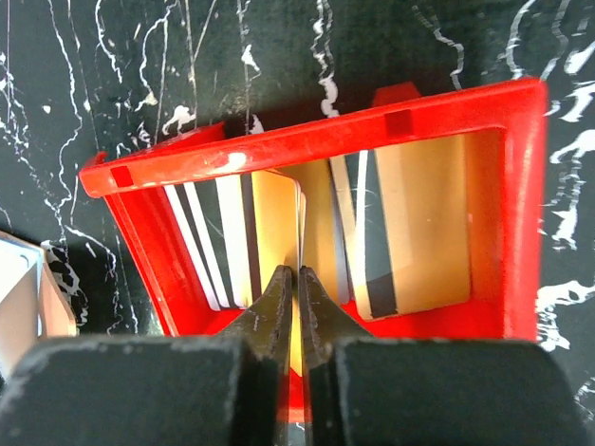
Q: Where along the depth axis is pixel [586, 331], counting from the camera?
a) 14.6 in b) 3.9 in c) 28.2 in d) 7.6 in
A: d)
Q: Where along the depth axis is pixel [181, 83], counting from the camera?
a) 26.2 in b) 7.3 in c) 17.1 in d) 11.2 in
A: b)
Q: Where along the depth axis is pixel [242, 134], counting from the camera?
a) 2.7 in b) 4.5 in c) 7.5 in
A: c)
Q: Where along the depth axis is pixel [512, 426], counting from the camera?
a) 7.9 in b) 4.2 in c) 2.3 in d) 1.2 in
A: d)
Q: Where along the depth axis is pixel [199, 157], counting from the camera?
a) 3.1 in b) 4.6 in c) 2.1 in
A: b)
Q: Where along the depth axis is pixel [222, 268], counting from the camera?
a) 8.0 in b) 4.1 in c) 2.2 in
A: a)
